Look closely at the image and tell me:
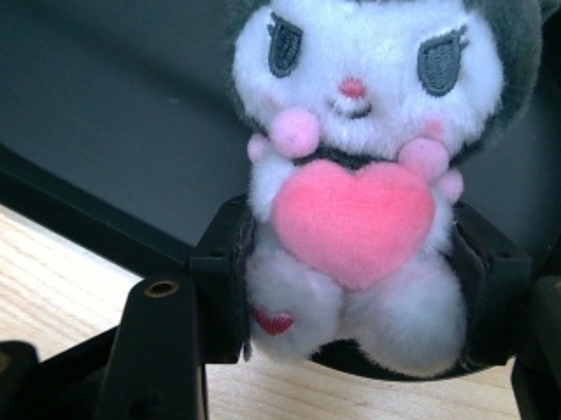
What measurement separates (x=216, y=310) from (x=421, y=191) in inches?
1.72

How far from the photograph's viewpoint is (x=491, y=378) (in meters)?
0.15

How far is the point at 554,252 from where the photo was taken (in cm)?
14.3

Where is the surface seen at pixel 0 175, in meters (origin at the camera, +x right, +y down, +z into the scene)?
(-0.107, -0.013, 0.155)

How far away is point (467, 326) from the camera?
0.07 metres

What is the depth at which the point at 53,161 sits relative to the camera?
16.0 cm

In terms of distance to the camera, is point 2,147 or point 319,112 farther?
point 2,147

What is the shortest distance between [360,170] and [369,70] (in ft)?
0.05

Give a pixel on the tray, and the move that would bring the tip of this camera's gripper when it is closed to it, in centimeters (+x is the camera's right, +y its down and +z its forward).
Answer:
(99, 132), offset (-9.0, -3.8, 4.7)

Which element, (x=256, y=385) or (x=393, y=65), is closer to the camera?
(x=393, y=65)

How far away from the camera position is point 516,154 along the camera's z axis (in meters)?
0.15

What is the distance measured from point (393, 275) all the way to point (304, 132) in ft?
0.09

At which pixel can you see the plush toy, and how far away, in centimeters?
(362,202), 5.9 centimeters

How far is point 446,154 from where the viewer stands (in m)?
0.06

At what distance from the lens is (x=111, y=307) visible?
160mm

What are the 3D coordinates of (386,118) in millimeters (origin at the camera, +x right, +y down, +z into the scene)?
(18, -15, 62)

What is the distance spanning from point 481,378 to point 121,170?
0.17m

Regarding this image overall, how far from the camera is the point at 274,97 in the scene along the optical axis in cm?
6.7
